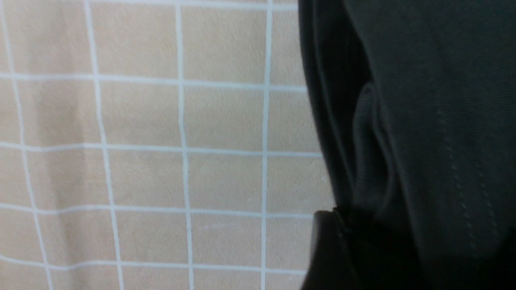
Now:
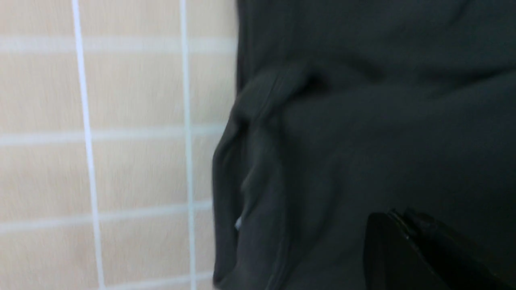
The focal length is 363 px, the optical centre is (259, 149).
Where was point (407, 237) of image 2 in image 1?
on the gripper
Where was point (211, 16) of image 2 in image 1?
out of view
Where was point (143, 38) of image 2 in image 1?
out of view
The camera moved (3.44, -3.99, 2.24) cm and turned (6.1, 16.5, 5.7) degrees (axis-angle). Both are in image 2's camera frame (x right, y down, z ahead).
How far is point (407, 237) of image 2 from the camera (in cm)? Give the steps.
Same point in image 1: it moves with the camera, so can't triangulate
Estimated depth ≈ 9.8 cm
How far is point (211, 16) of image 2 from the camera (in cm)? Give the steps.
Same point in image 1: out of view, so can't triangulate
Estimated depth ≈ 17.3 cm
